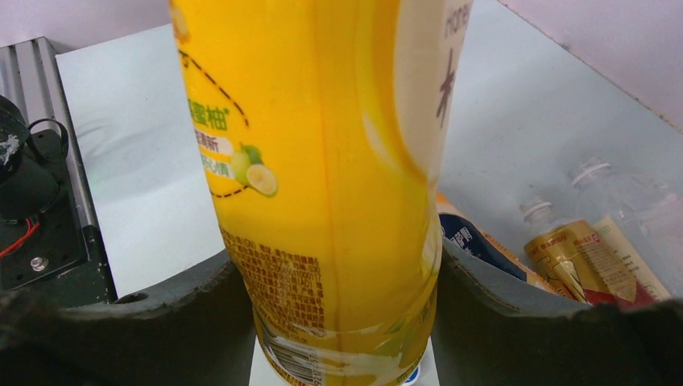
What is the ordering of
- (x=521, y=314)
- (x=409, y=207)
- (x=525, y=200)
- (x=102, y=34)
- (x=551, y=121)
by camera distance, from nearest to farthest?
(x=521, y=314)
(x=409, y=207)
(x=525, y=200)
(x=551, y=121)
(x=102, y=34)

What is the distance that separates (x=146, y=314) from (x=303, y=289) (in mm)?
36

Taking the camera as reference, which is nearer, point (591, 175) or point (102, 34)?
point (591, 175)

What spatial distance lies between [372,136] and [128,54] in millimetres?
593

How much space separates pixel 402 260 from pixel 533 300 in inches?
1.18

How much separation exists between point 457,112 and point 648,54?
0.287m

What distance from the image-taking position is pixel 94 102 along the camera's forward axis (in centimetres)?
46.7

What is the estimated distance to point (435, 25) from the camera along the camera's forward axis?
6.4 cm

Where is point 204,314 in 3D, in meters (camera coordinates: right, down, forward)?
(-0.034, 0.030, 0.084)

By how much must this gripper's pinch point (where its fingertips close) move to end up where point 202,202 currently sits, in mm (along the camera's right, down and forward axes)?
(-159, -8, 241)

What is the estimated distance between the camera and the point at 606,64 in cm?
53.3

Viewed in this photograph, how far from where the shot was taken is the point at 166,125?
0.446 metres

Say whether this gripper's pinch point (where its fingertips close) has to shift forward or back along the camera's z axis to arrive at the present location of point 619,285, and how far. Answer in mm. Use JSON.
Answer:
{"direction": "forward", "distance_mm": 140}

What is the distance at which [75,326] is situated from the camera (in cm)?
4.5

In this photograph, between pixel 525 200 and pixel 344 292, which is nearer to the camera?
pixel 344 292

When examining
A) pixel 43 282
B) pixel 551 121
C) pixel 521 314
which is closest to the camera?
pixel 521 314

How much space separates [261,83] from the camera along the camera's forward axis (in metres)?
0.065

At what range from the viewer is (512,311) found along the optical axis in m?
0.064

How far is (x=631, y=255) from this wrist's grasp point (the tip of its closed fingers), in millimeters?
302

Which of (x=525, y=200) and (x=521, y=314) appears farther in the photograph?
(x=525, y=200)

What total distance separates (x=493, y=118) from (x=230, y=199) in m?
0.463

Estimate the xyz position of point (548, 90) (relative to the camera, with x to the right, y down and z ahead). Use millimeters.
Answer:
(298, -151, 503)

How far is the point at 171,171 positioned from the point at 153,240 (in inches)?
3.49

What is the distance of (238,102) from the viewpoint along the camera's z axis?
0.068 m

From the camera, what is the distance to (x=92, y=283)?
338 mm

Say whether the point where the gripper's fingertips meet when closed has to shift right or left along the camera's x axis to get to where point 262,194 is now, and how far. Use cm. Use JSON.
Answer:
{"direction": "left", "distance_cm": 1.7}

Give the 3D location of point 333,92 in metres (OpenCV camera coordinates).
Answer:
(-0.002, -0.018, 0.063)
